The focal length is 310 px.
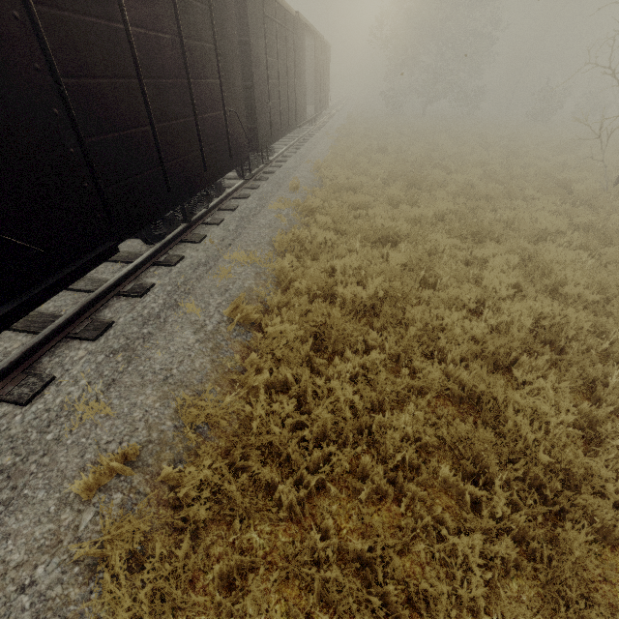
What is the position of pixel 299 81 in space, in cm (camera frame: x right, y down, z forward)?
(-42, -943, 1281)

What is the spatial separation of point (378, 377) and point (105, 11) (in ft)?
17.1

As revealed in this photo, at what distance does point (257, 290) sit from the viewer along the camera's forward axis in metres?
5.50

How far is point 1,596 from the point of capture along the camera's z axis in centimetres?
219

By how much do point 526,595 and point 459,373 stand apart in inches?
86.0

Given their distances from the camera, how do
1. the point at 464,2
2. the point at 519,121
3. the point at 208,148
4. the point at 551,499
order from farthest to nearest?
the point at 519,121 → the point at 464,2 → the point at 208,148 → the point at 551,499

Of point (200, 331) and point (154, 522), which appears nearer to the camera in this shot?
point (154, 522)

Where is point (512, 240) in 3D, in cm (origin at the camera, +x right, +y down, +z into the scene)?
(477, -163, 729)

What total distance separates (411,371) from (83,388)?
422 cm

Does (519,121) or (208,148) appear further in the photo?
(519,121)

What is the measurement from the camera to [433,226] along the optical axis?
837cm

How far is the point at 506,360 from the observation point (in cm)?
438

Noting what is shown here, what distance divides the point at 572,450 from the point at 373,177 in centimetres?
1160

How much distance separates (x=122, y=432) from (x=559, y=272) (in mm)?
7274

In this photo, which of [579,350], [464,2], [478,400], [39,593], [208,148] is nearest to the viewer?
[39,593]

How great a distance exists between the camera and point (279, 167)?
12.3 m

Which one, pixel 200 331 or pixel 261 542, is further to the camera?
pixel 200 331

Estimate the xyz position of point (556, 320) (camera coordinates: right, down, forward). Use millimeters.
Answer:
(3793, 171, 4750)

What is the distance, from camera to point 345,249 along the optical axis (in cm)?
744

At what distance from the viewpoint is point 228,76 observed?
21.2 feet

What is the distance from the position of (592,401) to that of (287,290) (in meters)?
4.78

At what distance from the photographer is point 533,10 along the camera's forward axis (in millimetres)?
31938

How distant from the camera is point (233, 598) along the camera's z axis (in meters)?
2.47
